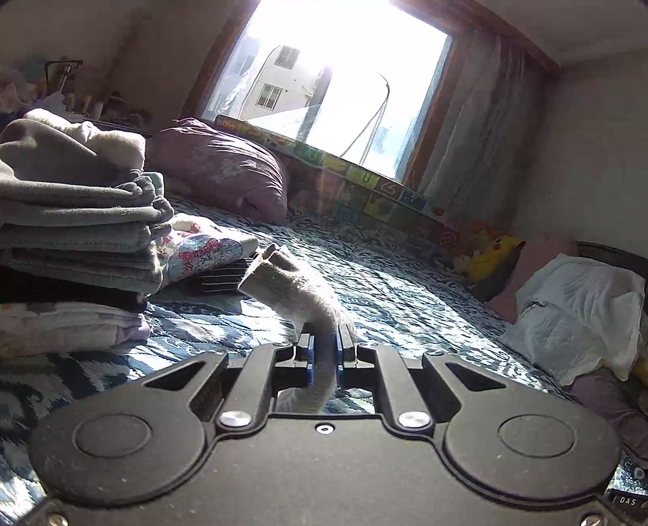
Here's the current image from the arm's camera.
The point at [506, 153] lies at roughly 1.71 meters from the camera.
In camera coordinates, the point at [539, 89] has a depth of 1.57 meters.
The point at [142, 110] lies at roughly 1.53 meters from the camera.
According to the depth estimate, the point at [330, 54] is 1.60 meters from the camera.
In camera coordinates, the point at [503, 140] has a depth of 1.68 meters.
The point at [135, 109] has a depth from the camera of 1.52 meters.
